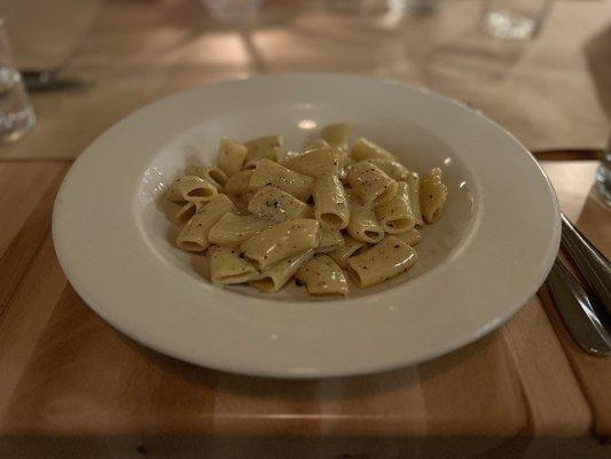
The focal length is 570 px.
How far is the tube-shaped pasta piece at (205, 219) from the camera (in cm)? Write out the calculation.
Edge pixels: (225, 195), (184, 250)
Actual size: about 4.0 cm
Size in the image = sqrt((225 - 184)^2 + (250 - 195)^2) = 69 px
Distance from the camera = focal length * actual size / size in the image = 570 * 4.0 / 69 = 33.0 cm
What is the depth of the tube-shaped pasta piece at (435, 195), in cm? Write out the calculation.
Edge pixels: (434, 168), (433, 223)
Actual size: about 3.4 cm
Size in the image = sqrt((434 - 433)^2 + (223 - 168)^2) = 55 px
Distance from the camera = focal length * actual size / size in the image = 570 * 3.4 / 55 = 35.2 cm
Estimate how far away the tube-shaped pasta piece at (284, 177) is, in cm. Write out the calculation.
Edge pixels: (252, 172), (312, 186)
Actual size: about 3.8 cm
Size in the image = sqrt((312 - 252)^2 + (186 - 172)^2) = 62 px
Distance from the camera = focal length * actual size / size in the image = 570 * 3.8 / 62 = 34.9 cm
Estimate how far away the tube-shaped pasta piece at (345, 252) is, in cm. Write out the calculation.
Edge pixels: (356, 240), (335, 261)
Actual size: about 1.8 cm
Size in the image = sqrt((356 - 335)^2 + (261 - 240)^2) = 30 px
Distance from the camera = focal length * actual size / size in the image = 570 * 1.8 / 30 = 34.2 cm
